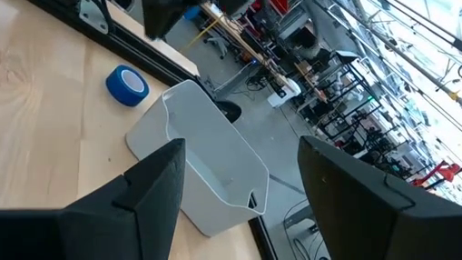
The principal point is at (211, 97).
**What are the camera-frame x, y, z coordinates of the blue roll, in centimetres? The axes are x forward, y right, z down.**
(41.7, -12.2, -1.6)

